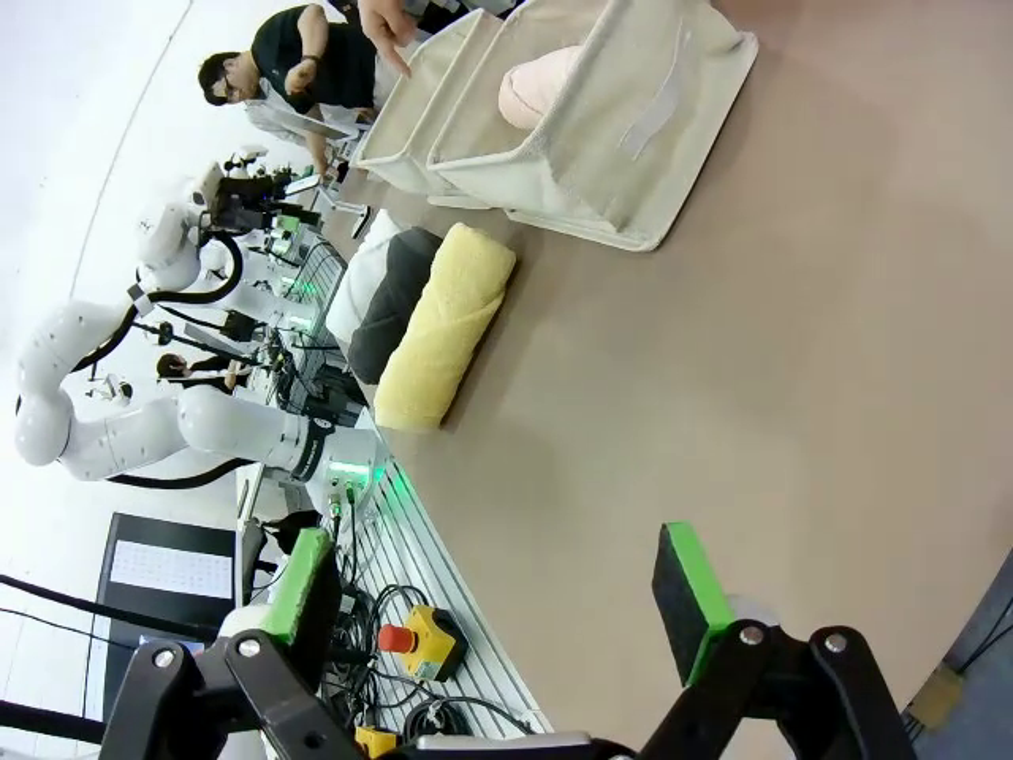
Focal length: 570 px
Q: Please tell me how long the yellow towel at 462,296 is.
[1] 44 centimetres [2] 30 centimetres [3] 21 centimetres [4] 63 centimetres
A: 3
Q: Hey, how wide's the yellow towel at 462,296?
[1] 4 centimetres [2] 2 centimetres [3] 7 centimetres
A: 3
